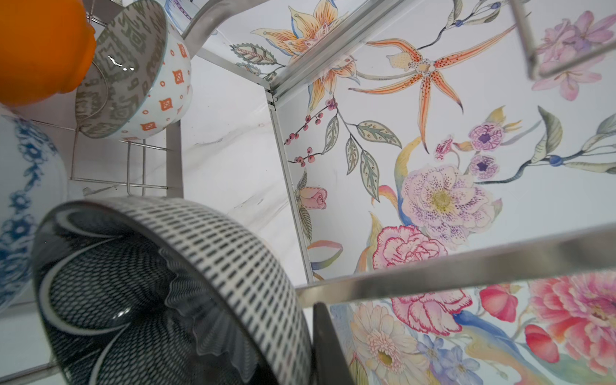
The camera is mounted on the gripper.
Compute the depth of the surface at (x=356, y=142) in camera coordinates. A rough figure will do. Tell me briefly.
Somewhere near 47 centimeters.

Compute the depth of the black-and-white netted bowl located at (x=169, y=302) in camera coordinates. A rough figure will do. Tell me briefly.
Somewhere near 12 centimeters.

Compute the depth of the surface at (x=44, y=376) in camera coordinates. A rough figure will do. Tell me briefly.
Somewhere near 18 centimeters.

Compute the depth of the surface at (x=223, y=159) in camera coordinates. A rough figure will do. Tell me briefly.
Somewhere near 36 centimeters.

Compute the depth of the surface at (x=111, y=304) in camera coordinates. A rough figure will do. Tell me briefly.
Somewhere near 11 centimeters.

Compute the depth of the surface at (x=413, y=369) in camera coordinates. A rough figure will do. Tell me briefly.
Somewhere near 40 centimeters.

